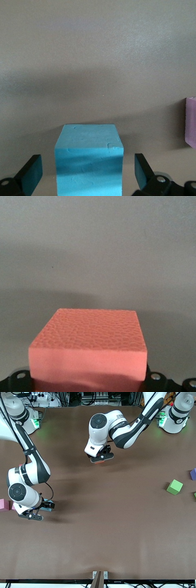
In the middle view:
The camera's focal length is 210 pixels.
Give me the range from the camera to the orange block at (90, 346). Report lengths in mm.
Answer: 106
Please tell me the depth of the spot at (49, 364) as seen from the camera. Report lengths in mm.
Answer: 107
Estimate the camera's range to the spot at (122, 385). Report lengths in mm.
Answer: 107
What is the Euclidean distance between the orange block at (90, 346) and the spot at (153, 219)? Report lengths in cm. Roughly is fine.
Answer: 16
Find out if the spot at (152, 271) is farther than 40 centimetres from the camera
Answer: No
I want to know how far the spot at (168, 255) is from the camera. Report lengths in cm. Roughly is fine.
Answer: 23
